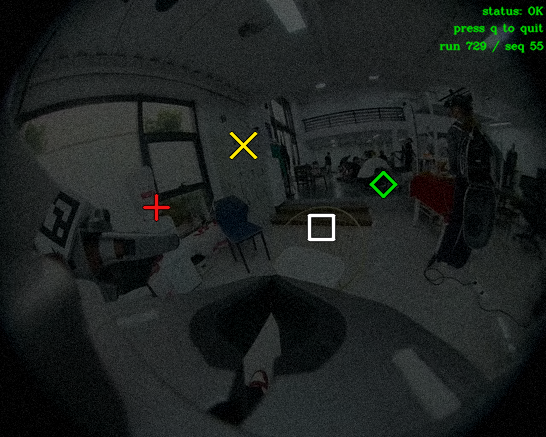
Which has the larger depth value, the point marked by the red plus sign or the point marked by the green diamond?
The point marked by the green diamond.
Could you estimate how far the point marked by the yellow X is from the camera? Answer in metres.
Roughly 1.79 metres.
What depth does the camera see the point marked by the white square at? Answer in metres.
Roughly 2.02 metres.
